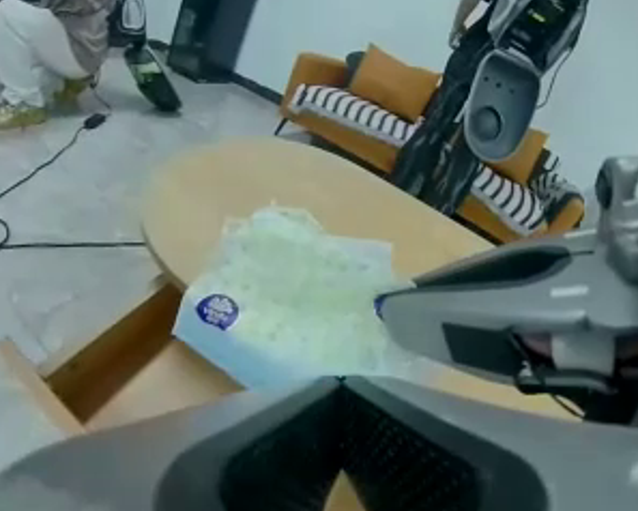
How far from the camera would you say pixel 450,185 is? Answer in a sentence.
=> Looking through the camera, pixel 450,185 is about 138.9 cm away.
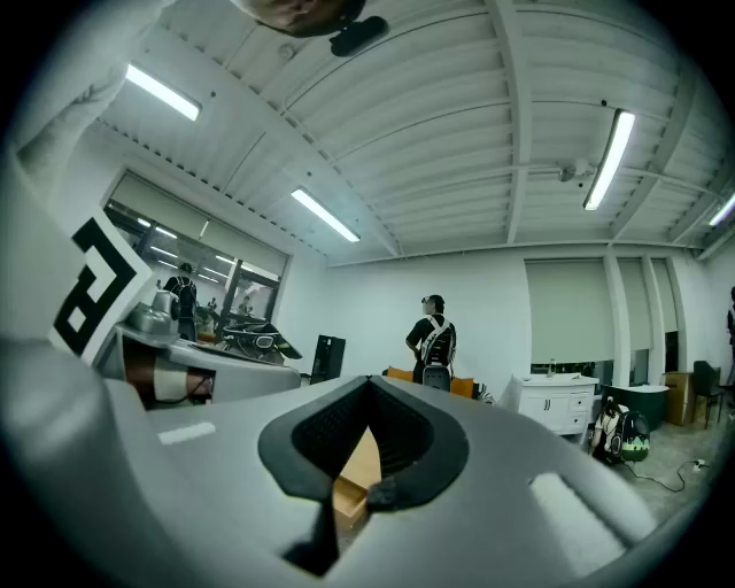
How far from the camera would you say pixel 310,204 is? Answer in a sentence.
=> Looking through the camera, pixel 310,204 is about 181.5 cm away.
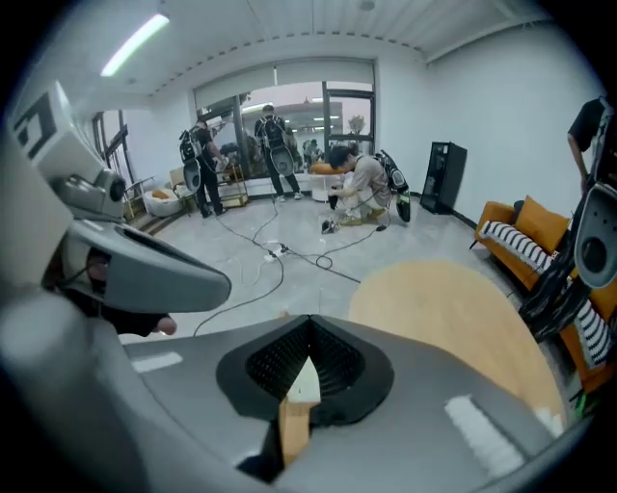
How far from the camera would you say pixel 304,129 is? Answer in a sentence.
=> Looking through the camera, pixel 304,129 is about 238.1 cm away.
